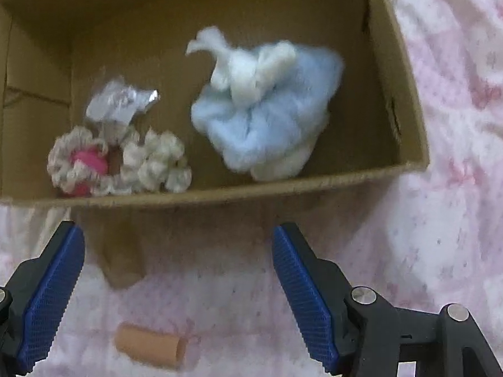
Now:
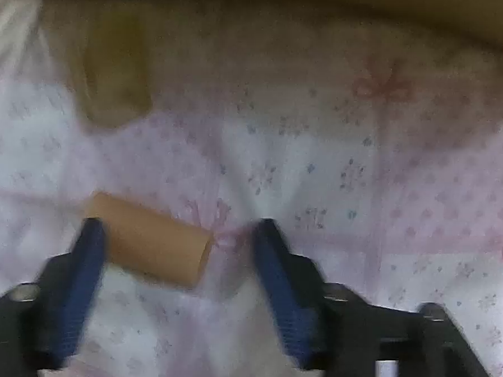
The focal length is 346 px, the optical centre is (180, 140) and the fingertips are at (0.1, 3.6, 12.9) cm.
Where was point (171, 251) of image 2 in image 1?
[161, 348]
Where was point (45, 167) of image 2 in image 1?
[91, 313]
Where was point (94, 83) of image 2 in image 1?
[110, 264]
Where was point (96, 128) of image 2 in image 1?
[116, 288]
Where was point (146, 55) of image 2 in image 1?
[137, 241]
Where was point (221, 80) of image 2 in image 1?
[179, 250]
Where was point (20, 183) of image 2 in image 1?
[78, 324]
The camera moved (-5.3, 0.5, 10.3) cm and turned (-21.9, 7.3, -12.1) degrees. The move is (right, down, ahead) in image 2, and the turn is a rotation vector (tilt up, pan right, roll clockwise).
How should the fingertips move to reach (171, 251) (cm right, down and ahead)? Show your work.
Match in image 1: (161, 348)
Lens distortion: too large to triangulate
Depth by eye ≈ 11.4 cm
Right of the camera = (x - centre x) * depth / focal length = (171 - 180) * 11.4 / 346 = -0.3 cm
Down from the camera = (y - centre y) * depth / focal length = (251 - 140) * 11.4 / 346 = 3.7 cm
From the fingertips = (right, down, depth) - fingertips = (-0.3, 3.7, 11.4) - (0.1, 3.6, 12.9) = (-0.4, 0.1, -1.5) cm
Is that point where the fingertips would close? yes
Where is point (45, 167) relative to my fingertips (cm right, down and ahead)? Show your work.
Match in image 1: (91, 313)
Lens distortion: too large to triangulate
Depth by eye ≈ 15.1 cm
Right of the camera ≈ -6.3 cm
Down from the camera ≈ 1.3 cm
From the fingertips = (right, down, depth) - fingertips = (-6.3, 1.3, 15.1) - (0.1, 3.6, 12.9) = (-6.4, -2.3, 2.2) cm
Is that point where the fingertips would close? no
